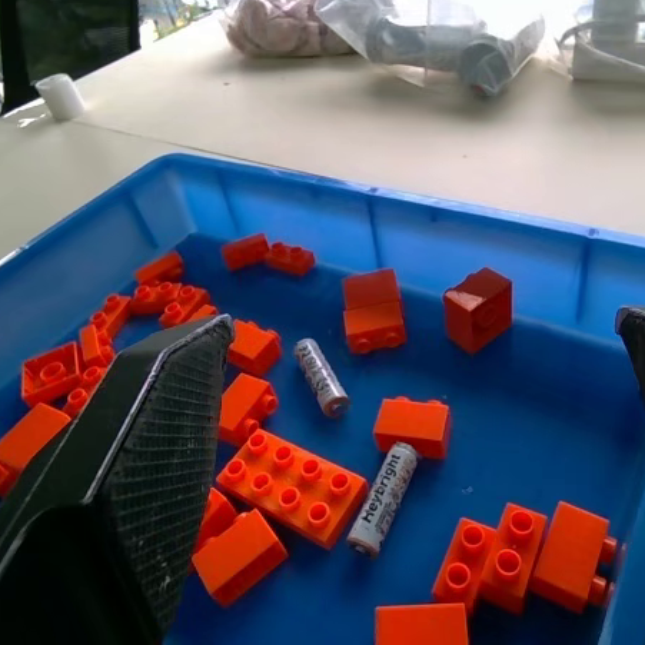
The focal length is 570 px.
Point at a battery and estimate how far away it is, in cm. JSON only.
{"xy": [392, 479], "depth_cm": 21.8}
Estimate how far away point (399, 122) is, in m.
0.48
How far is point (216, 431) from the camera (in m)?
0.09
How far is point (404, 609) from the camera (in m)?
0.18
